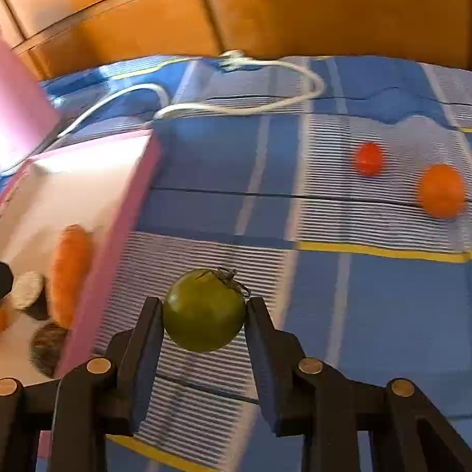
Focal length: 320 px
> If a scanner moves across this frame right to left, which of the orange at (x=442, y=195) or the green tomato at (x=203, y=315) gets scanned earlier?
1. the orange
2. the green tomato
1
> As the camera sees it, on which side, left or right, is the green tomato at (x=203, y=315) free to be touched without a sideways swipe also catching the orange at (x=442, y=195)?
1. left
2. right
1
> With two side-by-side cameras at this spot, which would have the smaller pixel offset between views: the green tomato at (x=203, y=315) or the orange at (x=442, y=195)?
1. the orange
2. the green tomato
1
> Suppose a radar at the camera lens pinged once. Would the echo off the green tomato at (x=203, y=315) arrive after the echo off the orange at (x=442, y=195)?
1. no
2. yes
1
